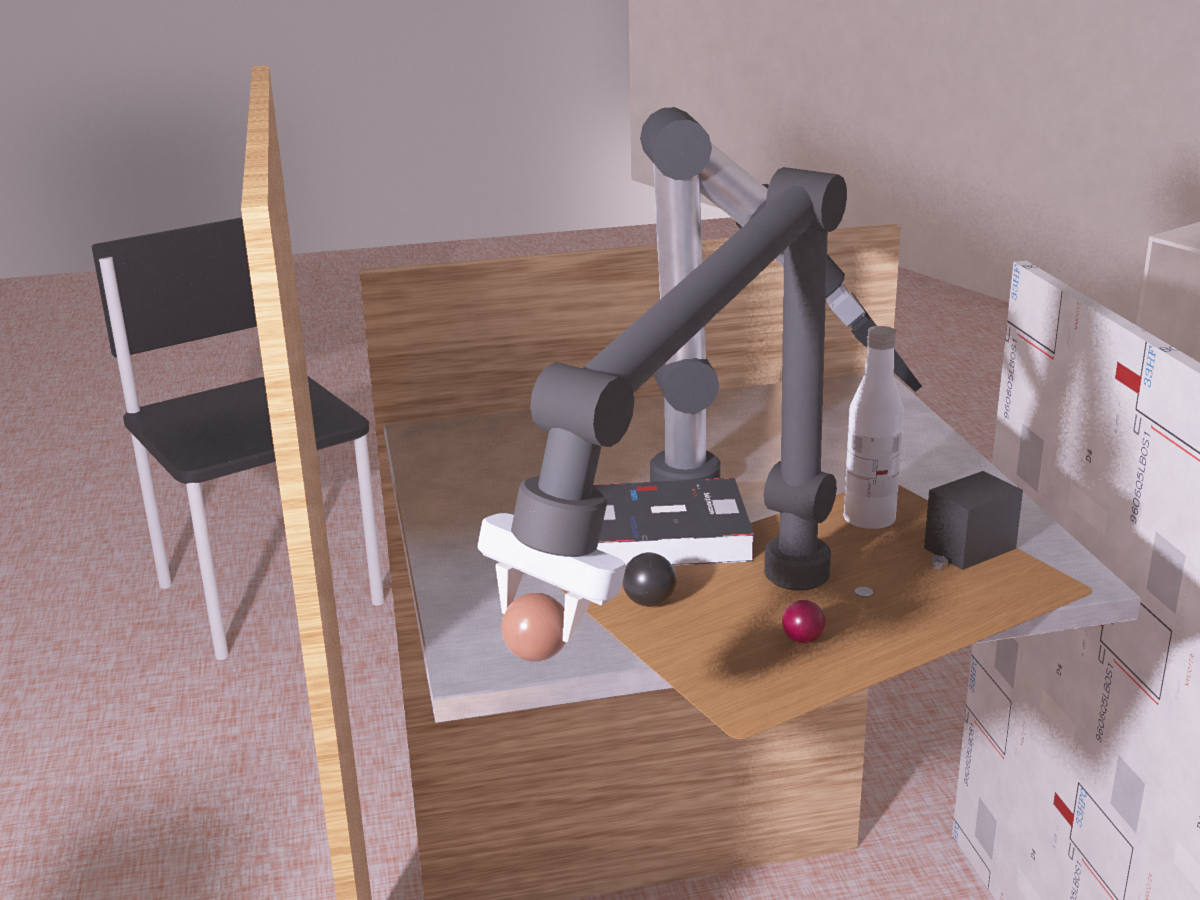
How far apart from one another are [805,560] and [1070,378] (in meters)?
0.646

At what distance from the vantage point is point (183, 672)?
2978 millimetres

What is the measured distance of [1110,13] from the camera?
14.355 feet

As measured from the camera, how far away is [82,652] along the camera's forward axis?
305.9 centimetres

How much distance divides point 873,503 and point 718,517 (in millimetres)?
181

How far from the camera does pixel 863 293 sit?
197.9cm

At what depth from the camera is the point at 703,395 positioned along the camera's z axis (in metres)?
1.607

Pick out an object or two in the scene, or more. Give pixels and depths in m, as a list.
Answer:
- bottle [874, 438]: 1.533 m
- block [973, 519]: 1.470 m

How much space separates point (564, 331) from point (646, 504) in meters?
0.411

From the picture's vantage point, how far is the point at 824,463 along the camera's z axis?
1742 millimetres

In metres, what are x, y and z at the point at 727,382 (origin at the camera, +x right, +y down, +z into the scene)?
(0.185, -0.098, 1.991)

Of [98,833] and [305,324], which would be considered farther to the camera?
[305,324]

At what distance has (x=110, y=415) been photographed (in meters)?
4.273

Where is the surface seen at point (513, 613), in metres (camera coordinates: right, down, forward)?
(-0.067, 0.127, 1.071)

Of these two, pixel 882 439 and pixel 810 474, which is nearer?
pixel 810 474

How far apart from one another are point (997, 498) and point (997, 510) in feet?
0.047

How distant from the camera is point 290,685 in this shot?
2.923 metres

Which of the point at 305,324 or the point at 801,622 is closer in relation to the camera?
the point at 801,622
